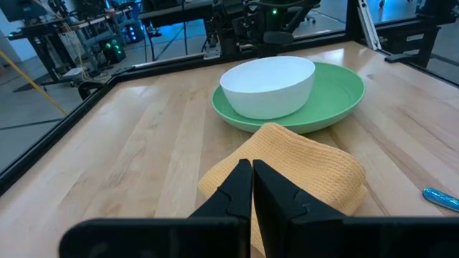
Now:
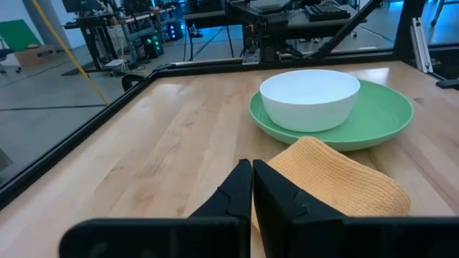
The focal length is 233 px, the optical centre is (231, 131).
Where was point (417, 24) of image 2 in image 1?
[363, 5]
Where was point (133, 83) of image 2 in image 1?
[91, 91]
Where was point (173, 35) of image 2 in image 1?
[134, 37]
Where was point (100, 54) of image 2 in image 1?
[55, 65]
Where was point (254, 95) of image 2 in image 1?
[216, 89]
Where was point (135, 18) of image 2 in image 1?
[89, 23]
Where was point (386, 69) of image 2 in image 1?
[341, 50]
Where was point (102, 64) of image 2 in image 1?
[59, 74]
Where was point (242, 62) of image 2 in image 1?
[204, 57]
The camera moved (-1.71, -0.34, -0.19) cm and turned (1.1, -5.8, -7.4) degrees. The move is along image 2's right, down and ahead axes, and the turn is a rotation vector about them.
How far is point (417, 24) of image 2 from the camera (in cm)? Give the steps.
In image 1: (363, 5)
Lens distortion: small
Corrected for the turn = (363, 5) rotated by (-1.1, 5.8, 7.4) degrees = (411, 23)
Parallax in x = 411 - 417 = -6 px, too small to triangulate
Depth by eye ≈ 59.0 cm
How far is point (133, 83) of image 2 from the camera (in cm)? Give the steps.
In image 1: (91, 91)
Lens distortion: small
Corrected for the turn = (91, 91) rotated by (-1.1, 5.8, 7.4) degrees = (127, 82)
Parallax in x = 127 - 133 = -6 px, too small to triangulate
Depth by eye ≈ 69.5 cm
